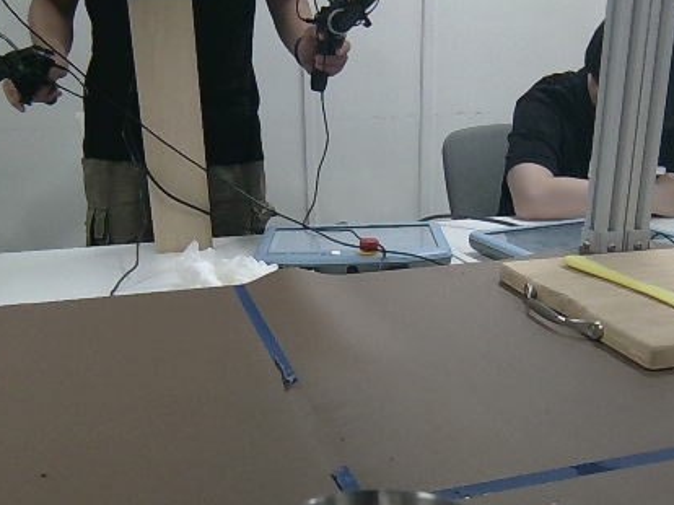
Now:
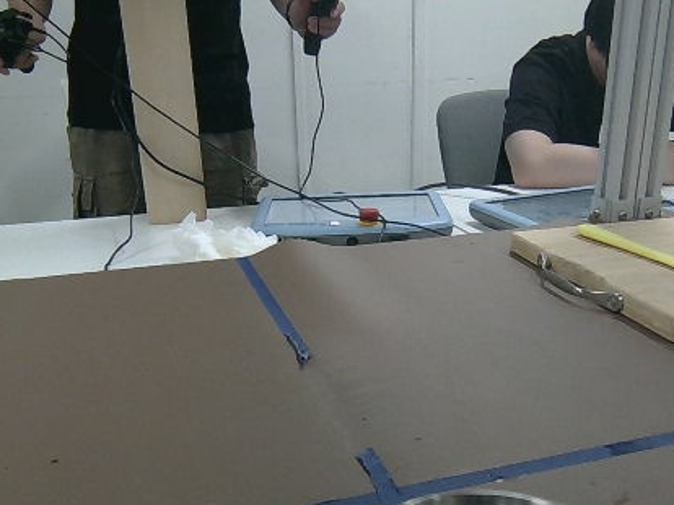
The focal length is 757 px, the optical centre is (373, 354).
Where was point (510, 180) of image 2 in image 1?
[511, 211]
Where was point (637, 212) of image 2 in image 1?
[626, 244]
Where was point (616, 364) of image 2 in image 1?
[590, 389]
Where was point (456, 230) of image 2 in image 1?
[455, 260]
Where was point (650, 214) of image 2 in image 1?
[638, 245]
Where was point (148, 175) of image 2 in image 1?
[157, 205]
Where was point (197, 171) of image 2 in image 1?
[204, 202]
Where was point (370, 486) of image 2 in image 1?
hidden
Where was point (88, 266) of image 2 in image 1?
[94, 292]
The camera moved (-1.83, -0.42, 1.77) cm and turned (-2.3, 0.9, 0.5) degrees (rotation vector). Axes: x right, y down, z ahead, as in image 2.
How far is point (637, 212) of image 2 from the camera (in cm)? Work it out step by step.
Match in image 1: (626, 244)
Lens distortion: small
Without the rotation = (626, 244) rotated by (2.3, -0.9, -0.5) degrees = (613, 211)
Shift in x = 613 − 637 = -24 px
Pixels from centre = 613 − 373 = 240 px
Depth = (focal length × move right − pixels from centre × move ahead) ÷ shift = (757 × (-1.83) − 240 × 1.77) ÷ (-24) = (-1385.31 − 424.8) ÷ (-24) = -1810.11 ÷ (-24) = 75.4 cm
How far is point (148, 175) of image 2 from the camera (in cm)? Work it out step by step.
Match in image 1: (157, 205)
Lens distortion: small
Without the rotation = (157, 205) rotated by (2.3, -0.9, -0.5) degrees = (141, 174)
Shift in x = 141 − 148 = -7 px, too small to triangulate
Depth ≈ 120.0 cm
